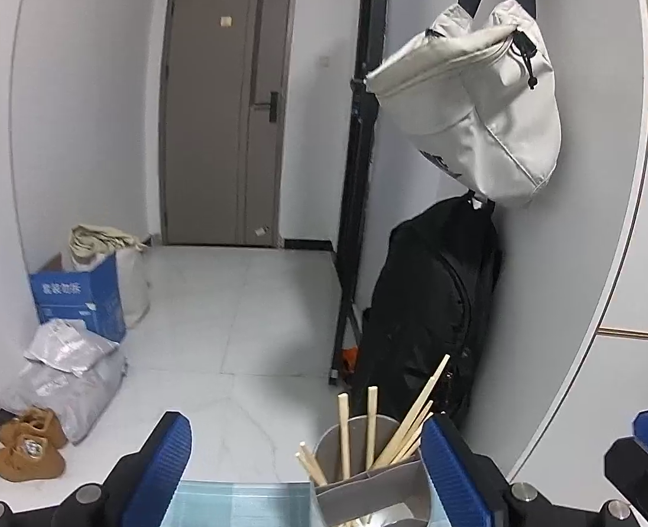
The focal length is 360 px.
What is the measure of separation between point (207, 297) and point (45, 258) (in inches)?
33.17

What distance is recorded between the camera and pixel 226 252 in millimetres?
2420

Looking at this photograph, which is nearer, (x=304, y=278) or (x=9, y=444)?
(x=9, y=444)

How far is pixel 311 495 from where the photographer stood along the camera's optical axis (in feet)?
0.810

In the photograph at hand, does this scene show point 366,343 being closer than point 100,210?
Yes

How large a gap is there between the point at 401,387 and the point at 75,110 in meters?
1.674

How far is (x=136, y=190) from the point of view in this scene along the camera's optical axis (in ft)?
6.956

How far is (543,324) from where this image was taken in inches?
15.81

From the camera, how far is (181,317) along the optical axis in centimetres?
155.6

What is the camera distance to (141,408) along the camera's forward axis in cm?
99.5

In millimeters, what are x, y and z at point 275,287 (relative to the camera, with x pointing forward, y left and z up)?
(1960, 263, -129)

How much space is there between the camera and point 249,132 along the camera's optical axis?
7.515 ft

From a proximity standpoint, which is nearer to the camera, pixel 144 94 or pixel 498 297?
pixel 498 297

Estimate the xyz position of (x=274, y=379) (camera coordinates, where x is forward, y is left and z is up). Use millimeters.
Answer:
(1225, 175, -404)

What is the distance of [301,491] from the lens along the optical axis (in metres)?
0.388

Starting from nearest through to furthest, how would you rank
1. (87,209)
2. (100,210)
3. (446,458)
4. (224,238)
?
(446,458), (87,209), (100,210), (224,238)

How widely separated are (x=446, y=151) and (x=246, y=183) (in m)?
2.171

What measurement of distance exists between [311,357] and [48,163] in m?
1.335

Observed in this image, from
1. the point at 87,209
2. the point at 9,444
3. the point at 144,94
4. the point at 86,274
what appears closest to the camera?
the point at 9,444

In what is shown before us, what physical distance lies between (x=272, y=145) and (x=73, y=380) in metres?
1.887

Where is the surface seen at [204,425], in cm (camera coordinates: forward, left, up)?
(97.7, 36.2, -47.9)

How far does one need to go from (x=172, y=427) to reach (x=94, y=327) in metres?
1.287

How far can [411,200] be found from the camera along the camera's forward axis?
0.986 metres
